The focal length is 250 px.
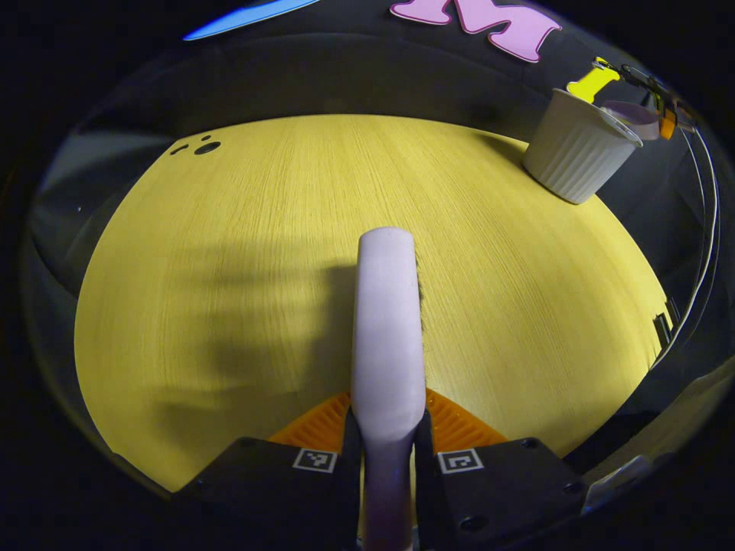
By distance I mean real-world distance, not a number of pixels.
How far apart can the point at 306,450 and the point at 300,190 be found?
0.925ft

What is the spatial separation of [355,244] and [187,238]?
191 mm

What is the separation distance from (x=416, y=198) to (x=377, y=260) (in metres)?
0.17

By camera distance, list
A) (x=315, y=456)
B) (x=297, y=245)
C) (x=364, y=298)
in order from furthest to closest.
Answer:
(x=297, y=245) → (x=364, y=298) → (x=315, y=456)

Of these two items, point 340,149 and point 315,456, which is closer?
point 315,456

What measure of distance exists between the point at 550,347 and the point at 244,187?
40.7cm

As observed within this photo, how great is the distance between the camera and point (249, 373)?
0.506 ft

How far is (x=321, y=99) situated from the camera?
0.39 m

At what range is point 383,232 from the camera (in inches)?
6.14

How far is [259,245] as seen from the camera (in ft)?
0.72

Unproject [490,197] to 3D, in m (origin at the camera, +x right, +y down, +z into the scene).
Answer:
(0.174, -0.129, 0.302)

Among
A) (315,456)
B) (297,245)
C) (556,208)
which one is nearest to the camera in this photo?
(315,456)

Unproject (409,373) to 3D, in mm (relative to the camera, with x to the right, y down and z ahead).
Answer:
(20, 56, 113)

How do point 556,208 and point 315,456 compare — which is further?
point 556,208

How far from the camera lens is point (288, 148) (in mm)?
329

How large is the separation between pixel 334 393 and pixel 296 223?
0.598 ft

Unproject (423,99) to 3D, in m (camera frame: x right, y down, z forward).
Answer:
(0.118, -0.457, 0.411)

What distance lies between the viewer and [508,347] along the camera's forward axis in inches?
7.14

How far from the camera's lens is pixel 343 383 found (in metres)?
0.16

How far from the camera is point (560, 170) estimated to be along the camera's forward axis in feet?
1.00

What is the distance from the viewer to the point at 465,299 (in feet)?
0.68

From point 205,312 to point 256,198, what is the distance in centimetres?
16.1

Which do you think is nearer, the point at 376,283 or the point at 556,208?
the point at 376,283
